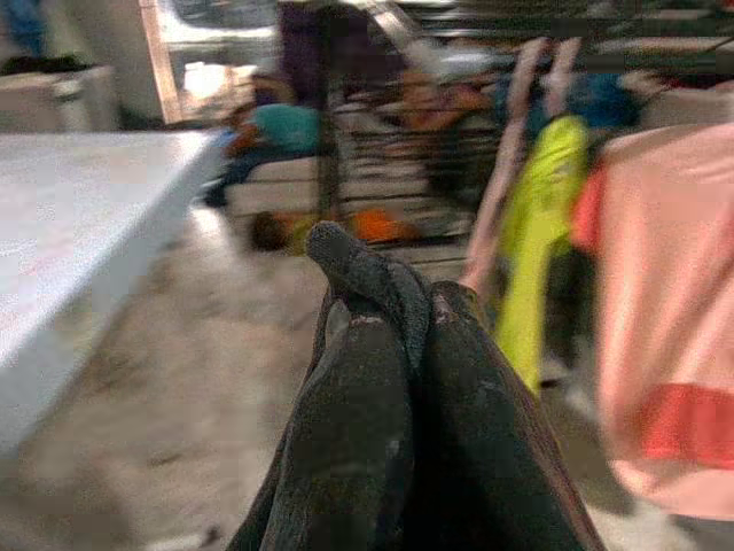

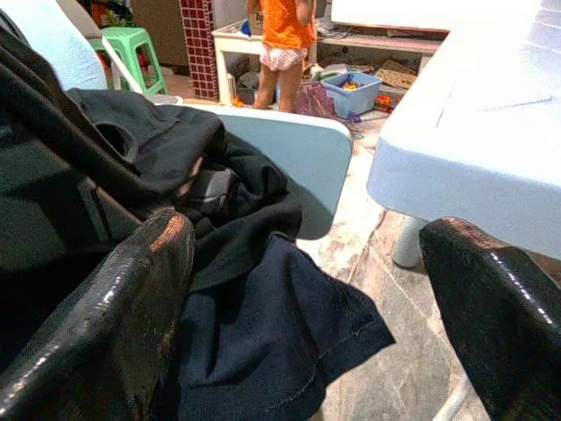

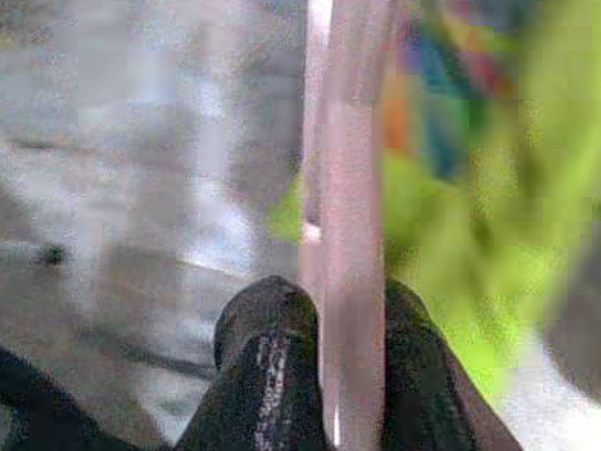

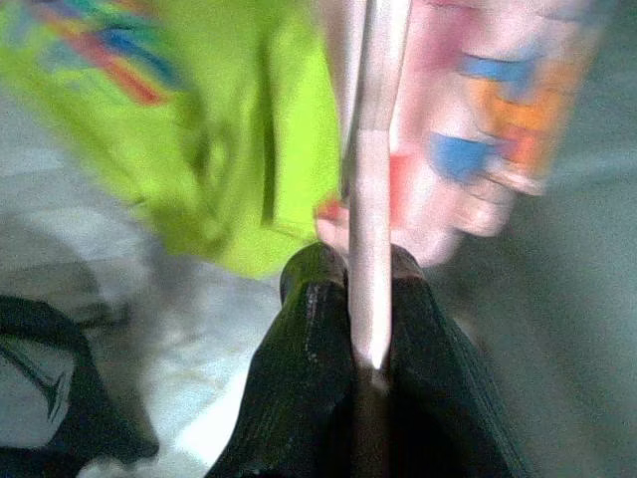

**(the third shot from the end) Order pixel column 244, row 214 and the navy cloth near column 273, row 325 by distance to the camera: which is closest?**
navy cloth near column 273, row 325

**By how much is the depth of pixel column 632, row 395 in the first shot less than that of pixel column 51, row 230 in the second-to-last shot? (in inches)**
7.3

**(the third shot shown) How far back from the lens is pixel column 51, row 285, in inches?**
32.1

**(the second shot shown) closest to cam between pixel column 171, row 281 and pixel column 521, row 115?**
pixel column 171, row 281

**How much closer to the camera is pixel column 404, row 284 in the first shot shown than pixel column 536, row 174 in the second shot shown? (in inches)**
3.3

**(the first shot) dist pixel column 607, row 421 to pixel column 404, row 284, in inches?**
29.8

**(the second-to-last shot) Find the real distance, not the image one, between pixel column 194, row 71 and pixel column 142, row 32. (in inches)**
5.2

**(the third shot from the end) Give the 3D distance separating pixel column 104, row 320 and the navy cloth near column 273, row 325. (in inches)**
7.4

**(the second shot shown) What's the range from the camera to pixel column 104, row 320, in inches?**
2.3

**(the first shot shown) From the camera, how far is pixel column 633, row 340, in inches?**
25.8

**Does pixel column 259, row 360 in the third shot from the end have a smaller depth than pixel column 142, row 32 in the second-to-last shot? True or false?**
True.

